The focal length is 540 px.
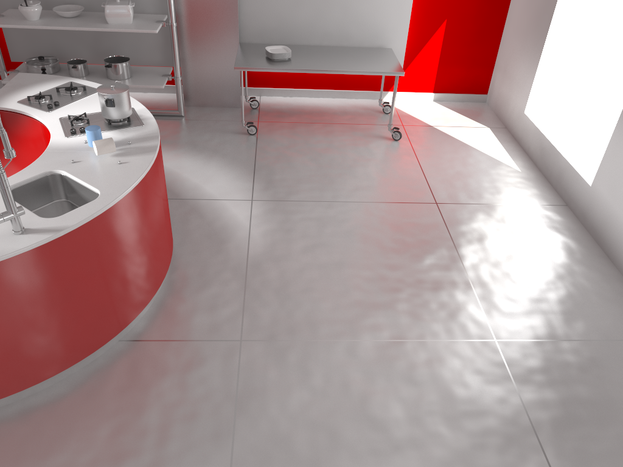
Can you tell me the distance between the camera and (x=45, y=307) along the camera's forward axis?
8.21 feet

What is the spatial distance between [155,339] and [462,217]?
8.21 ft

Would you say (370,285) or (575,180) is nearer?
(370,285)

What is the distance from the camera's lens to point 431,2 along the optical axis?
5.59m

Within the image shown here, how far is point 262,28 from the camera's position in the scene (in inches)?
212

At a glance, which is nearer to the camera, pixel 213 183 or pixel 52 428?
pixel 52 428

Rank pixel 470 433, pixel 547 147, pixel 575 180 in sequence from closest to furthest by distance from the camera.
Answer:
pixel 470 433, pixel 575 180, pixel 547 147

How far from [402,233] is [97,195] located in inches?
86.9

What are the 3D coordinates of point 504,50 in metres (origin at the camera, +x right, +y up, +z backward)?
(2.06, 1.96, -5.77)

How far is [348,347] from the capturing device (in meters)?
3.10

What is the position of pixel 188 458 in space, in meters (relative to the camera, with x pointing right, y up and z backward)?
(-0.57, -1.04, -2.50)

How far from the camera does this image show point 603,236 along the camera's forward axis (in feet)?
13.1

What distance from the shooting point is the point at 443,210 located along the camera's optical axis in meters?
4.33

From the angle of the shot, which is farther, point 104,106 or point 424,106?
point 424,106

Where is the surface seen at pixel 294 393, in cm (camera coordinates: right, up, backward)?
(-9, -84, -282)

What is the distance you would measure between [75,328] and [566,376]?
263 centimetres

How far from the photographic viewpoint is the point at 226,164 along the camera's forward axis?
4766 mm

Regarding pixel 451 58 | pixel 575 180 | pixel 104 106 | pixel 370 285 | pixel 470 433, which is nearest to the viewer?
pixel 470 433

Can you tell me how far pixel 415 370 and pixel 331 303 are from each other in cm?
68

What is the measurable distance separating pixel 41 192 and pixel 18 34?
3.36 meters

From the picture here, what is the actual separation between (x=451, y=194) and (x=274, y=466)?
9.27 feet

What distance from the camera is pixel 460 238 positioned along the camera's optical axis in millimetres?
4026

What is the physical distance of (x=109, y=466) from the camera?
2.45 meters
